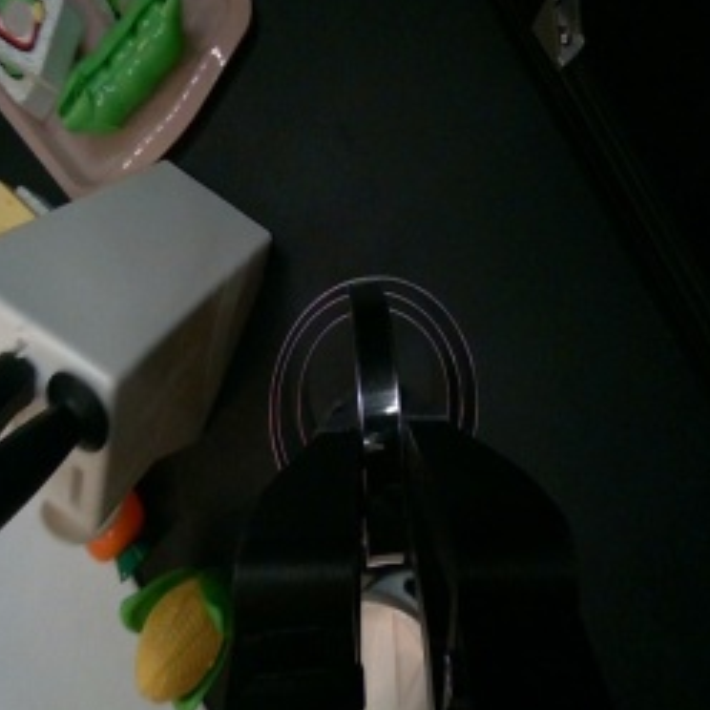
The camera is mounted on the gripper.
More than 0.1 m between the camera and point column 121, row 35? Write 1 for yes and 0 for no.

1

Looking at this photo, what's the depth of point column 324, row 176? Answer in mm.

293 mm

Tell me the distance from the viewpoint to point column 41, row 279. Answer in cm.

18.3 cm

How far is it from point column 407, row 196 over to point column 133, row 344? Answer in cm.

18.0 cm

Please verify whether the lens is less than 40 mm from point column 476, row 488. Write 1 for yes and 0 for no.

0

